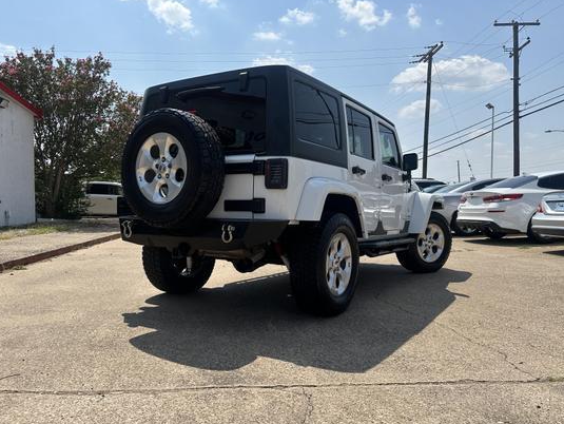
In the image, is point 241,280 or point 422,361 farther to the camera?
point 241,280

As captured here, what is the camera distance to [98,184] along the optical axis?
23557mm

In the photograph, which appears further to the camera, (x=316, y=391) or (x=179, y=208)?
(x=179, y=208)

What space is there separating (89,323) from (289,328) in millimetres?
1776

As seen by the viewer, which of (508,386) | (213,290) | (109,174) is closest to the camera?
(508,386)

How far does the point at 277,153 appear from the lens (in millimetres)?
4123

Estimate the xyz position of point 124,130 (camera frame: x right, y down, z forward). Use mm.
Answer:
(-6479, -3369, 20668)

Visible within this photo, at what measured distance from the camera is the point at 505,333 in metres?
4.27

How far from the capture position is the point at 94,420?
2518 millimetres

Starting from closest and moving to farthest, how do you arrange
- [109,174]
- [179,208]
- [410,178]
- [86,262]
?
[179,208], [410,178], [86,262], [109,174]

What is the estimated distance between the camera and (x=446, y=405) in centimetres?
281

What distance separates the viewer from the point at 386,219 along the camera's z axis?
247 inches

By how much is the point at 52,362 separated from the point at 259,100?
8.63 ft

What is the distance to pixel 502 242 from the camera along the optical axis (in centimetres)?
1220

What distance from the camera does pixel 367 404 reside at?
9.19 ft

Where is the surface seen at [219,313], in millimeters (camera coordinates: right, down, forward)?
(-600, 979, 4813)

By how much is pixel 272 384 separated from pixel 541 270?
5936mm

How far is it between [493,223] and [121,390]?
396 inches

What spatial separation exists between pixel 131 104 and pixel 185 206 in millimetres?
18817

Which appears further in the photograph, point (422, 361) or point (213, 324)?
point (213, 324)

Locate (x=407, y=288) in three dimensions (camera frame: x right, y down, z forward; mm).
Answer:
(1547, 945, 6270)

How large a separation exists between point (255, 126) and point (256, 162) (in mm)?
418

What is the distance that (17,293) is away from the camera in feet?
18.7
